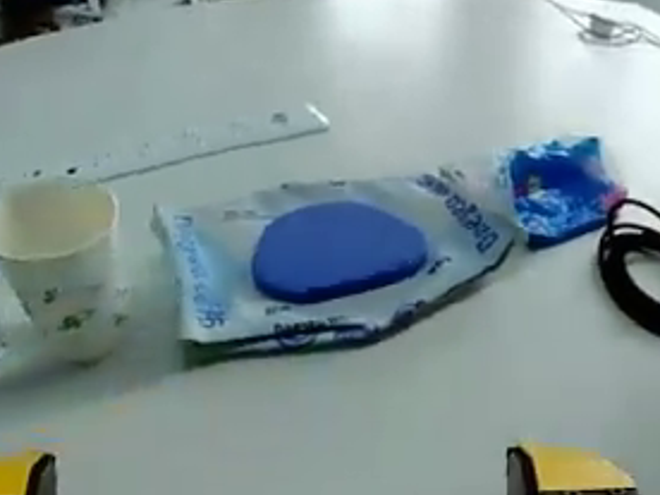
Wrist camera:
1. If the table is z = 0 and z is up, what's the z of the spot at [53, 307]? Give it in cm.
4.9 centimetres
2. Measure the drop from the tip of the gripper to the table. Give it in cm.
9.4 centimetres
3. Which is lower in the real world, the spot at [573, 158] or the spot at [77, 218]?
the spot at [573, 158]
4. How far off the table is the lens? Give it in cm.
21.2 centimetres
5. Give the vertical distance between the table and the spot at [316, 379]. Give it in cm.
0.0 centimetres
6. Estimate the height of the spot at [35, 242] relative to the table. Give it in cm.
5.9 centimetres
